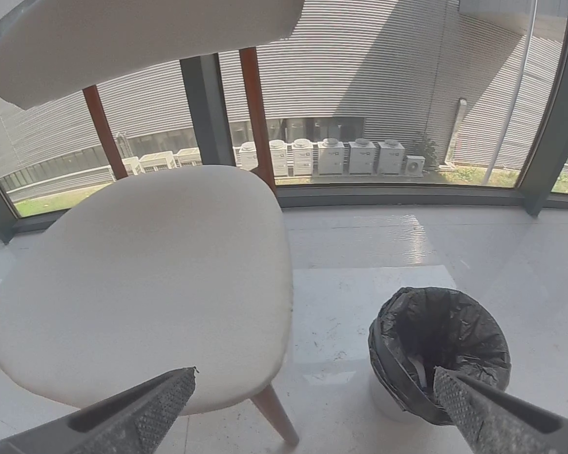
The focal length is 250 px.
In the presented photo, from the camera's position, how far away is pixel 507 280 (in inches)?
27.27

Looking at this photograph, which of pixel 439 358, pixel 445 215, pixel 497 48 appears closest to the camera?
pixel 439 358

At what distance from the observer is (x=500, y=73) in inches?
26.49

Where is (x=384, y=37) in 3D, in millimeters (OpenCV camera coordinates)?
(307, -617, 678)

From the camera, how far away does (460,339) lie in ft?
1.242

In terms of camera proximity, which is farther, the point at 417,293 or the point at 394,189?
the point at 394,189

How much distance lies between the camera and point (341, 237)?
90.8cm

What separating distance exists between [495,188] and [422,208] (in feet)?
1.440

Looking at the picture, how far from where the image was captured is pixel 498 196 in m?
0.954

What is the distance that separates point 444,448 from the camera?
0.367 meters

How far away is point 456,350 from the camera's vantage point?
37.6 cm

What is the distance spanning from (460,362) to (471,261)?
587 mm

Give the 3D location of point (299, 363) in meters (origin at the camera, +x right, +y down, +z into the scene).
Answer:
(0.034, 0.332, 0.563)

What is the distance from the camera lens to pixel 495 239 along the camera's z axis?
0.852m

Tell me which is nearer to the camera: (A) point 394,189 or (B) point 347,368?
(B) point 347,368

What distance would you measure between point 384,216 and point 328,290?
0.435 metres

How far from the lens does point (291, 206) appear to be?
3.491 feet

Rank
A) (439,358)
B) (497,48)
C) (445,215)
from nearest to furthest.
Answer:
(439,358)
(497,48)
(445,215)

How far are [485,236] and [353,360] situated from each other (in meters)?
0.792

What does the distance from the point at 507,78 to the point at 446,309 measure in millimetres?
943

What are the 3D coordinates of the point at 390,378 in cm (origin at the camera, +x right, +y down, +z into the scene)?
(15.2, 21.6, 30.6)

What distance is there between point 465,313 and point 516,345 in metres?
0.410
